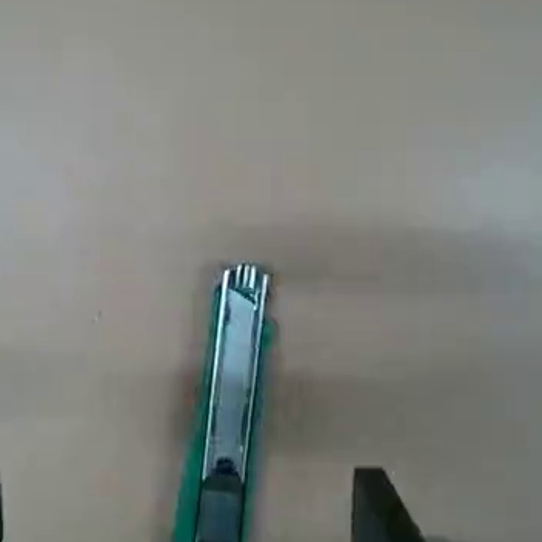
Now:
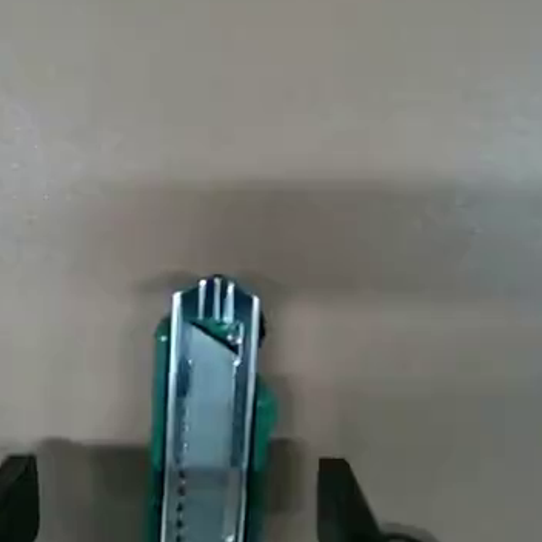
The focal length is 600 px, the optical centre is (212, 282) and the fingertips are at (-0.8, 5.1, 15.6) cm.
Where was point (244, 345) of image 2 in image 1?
[260, 299]
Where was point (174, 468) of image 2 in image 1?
[218, 378]
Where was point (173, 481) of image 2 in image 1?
[216, 387]
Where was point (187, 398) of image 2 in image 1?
[227, 332]
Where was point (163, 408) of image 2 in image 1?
[214, 339]
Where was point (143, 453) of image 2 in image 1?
[198, 369]
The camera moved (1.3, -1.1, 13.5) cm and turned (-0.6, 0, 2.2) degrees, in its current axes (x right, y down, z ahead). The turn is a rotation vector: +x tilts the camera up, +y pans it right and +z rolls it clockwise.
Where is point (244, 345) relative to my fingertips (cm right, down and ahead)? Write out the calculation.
Match in image 1: (260, 299)
Lens distortion: small
Without the rotation = (260, 299) rotated by (0.6, 0, -2.2) degrees = (260, 291)
Disparity in y = 291 - 345 = -54 px
Pixels from centre = 291 - 282 = 9 px
Depth = (focal length × move down - pixels from centre × move ahead) / disparity = (600 × (-1.1) - 9 × 13.5) / (-54) = (-660 - 121.5) / (-54) = -781.5 / (-54) = 14.5 cm
Right of the camera = (x - centre x) × depth / focal length = (244 - 212) × 14.5 / 600 = 0.8 cm
Down from the camera = (y - centre y) × depth / focal length = (345 - 282) × 14.5 / 600 = 1.5 cm
From the fingertips = (right, down, depth) - fingertips = (0.8, 1.5, 14.5) - (-0.8, 5.1, 15.6) = (1.6, -3.6, -1.1) cm
Between the fingers? no
